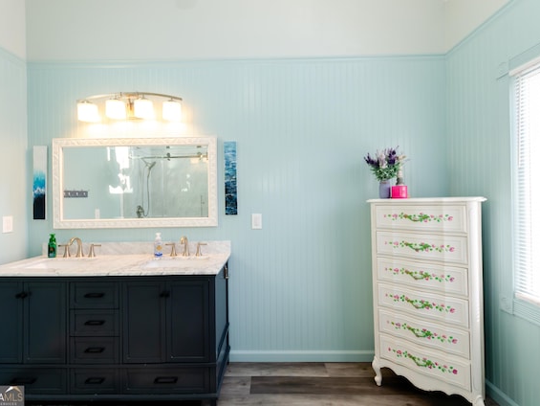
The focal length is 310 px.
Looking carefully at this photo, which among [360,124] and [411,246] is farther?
[360,124]

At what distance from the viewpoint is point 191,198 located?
2.63 m

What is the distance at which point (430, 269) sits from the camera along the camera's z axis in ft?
6.67

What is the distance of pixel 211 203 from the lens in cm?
262

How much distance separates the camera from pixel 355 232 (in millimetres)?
2654

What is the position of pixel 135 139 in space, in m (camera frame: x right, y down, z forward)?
(-1.13, -0.53, 2.63)

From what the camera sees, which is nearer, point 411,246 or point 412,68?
point 411,246

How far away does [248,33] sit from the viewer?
2.67m

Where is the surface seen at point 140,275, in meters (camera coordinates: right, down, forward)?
(-0.83, 0.46, 2.01)

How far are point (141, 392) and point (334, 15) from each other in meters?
3.17

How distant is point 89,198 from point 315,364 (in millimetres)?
2351

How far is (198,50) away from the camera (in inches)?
105

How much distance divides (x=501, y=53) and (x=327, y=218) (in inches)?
63.8

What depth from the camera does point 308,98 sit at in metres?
2.67

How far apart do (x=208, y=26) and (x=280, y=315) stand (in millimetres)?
2520

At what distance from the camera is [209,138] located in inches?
103

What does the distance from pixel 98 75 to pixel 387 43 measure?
8.08 ft

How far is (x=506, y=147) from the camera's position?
2.01 meters

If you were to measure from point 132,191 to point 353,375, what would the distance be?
7.56 ft

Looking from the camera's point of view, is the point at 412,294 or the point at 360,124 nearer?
the point at 412,294

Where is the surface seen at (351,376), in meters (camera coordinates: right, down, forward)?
(0.62, 1.33, 2.42)
